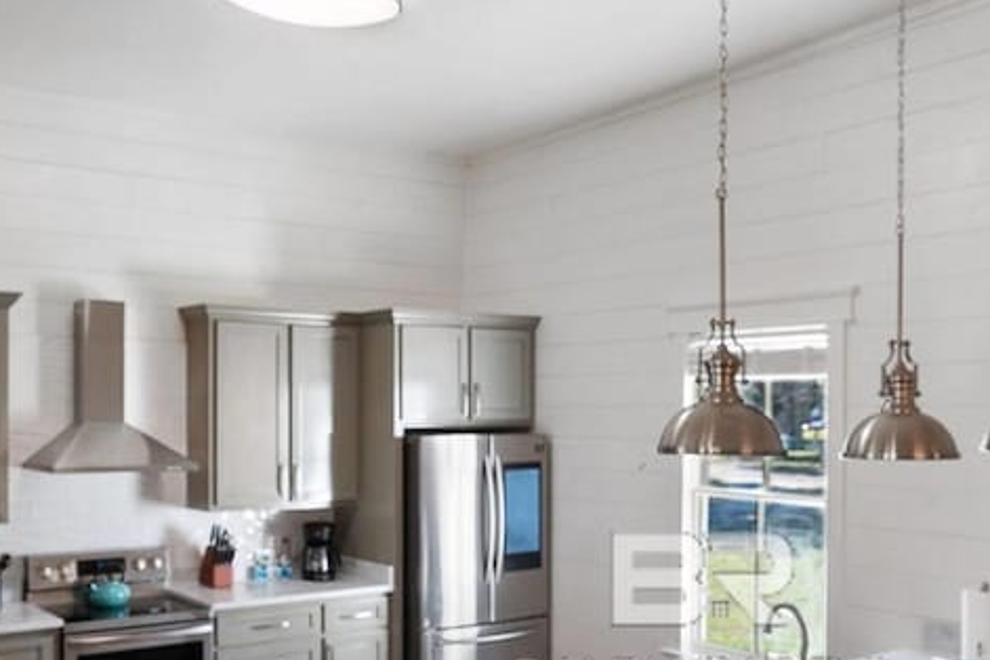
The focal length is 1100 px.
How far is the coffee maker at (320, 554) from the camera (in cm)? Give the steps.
Edges: (322, 520), (320, 581)
Real span ~ 31.2 cm
Span in the image = sqrt((322 - 320)**2 + (581 - 520)**2) = 61 px
Depth = focal length * real span / span in the image = 1100 * 31.2 / 61 = 562.6 cm
